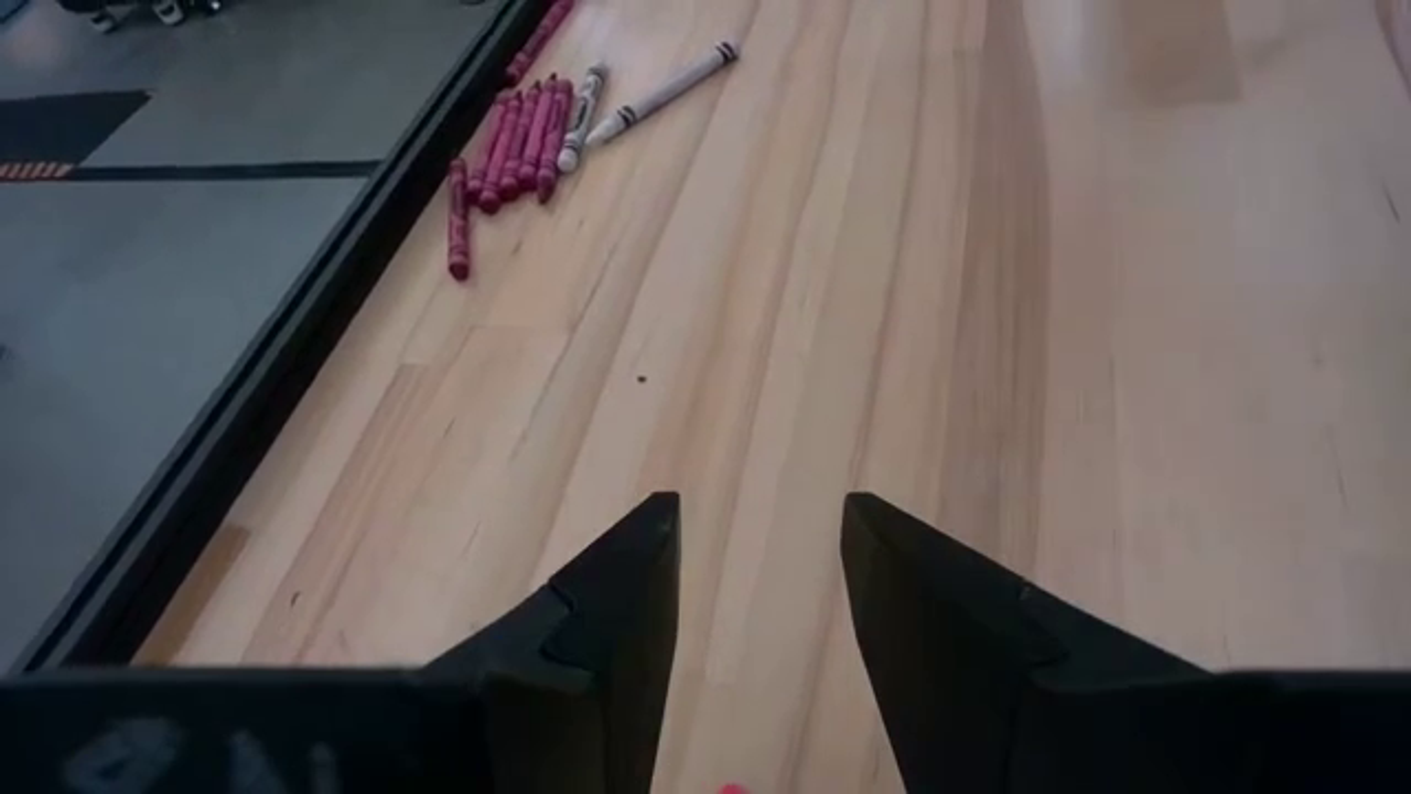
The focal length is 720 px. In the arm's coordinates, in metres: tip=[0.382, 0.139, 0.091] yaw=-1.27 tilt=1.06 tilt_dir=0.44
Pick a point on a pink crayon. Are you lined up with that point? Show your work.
Pink crayon: at (545, 95)
Going straight down, the gripper lands at: (842, 704)
Offset right in the picture ≈ -0.111 m
Offset up in the picture ≈ 0.296 m
Picture right, in the arm's axes = (cos(yaw), sin(yaw)) = (cos(-1.27), sin(-1.27)) = (0.296, -0.955)
Picture up, in the arm's axes = (-sin(yaw), cos(yaw)) = (0.955, 0.296)
Move = offset right × picture right + offset up × picture up = -0.111 × (0.296, -0.955) + 0.296 × (0.955, 0.296) = (0.250, 0.194) m
New position = tip + move = (0.382, 0.139) + (0.250, 0.194) = (0.632, 0.333) m
Length of the move = √(0.250² + 0.194²) = 0.316 m
Lined up (within 0.02 m)? 0.316 ≥ 0.02, so no
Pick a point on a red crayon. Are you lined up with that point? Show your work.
Red crayon: at (492, 201)
Going straight down, the gripper lands at: (842, 704)
Offset right in the picture ≈ -0.130 m
Offset up in the picture ≈ 0.222 m
Picture right, in the arm's axes = (cos(yaw), sin(yaw)) = (cos(-1.27), sin(-1.27)) = (0.296, -0.955)
Picture up, in the arm's axes = (-sin(yaw), cos(yaw)) = (0.955, 0.296)
Move = offset right × picture right + offset up × picture up = -0.130 × (0.296, -0.955) + 0.222 × (0.955, 0.296) = (0.174, 0.190) m
New position = tip + move = (0.382, 0.139) + (0.174, 0.190) = (0.556, 0.329) m
Length of the move = √(0.174² + 0.190²) = 0.258 m
Lined up (within 0.02 m)? 0.258 ≥ 0.02, so no
